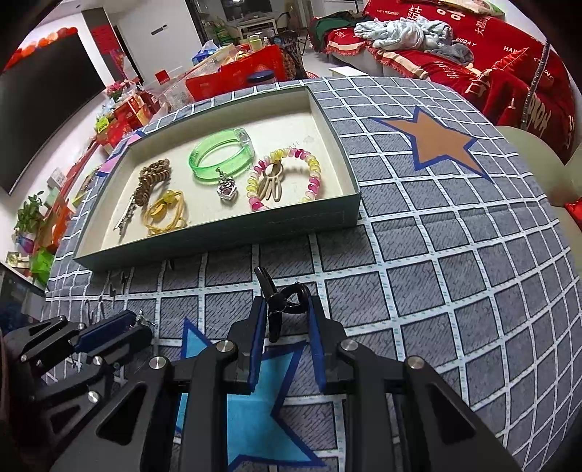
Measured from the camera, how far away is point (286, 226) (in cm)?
15.1

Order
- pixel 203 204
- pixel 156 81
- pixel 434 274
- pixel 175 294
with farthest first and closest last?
pixel 156 81, pixel 203 204, pixel 175 294, pixel 434 274

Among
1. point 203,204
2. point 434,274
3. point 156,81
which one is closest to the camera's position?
point 434,274

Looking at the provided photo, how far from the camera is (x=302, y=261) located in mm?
154

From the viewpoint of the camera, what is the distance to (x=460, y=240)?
13.7cm

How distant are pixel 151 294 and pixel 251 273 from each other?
0.092 meters

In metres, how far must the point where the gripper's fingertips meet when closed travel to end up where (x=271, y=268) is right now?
0.036

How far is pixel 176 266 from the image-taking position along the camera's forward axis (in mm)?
172

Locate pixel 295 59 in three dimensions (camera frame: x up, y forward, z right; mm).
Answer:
(757, 659, 41)

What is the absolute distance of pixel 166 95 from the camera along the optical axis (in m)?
0.593

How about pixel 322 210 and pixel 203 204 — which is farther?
pixel 203 204

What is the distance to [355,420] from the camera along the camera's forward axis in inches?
1.82

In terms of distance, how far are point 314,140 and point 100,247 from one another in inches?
11.18

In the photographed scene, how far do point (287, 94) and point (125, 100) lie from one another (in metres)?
2.573

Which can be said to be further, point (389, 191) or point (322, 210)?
point (389, 191)

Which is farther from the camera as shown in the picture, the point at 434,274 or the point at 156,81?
the point at 156,81

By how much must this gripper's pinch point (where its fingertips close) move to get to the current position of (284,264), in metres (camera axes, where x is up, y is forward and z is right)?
(0.025, 0.026, -0.001)

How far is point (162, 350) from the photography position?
13.8cm

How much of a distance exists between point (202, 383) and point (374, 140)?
0.825 ft

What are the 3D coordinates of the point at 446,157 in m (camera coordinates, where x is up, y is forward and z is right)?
(0.098, 0.181, 0.175)

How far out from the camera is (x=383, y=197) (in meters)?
0.169

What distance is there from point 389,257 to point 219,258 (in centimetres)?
12.5

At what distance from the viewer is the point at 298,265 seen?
0.502 ft

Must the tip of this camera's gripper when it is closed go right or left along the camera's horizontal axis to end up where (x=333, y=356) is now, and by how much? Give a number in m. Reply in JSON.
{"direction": "right", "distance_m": 0.017}

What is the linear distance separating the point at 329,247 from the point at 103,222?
27.4cm

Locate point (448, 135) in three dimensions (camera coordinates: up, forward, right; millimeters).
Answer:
(142, 199, 206)

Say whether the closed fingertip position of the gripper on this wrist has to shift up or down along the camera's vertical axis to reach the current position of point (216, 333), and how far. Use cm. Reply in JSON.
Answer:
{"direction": "down", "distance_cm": 2.1}
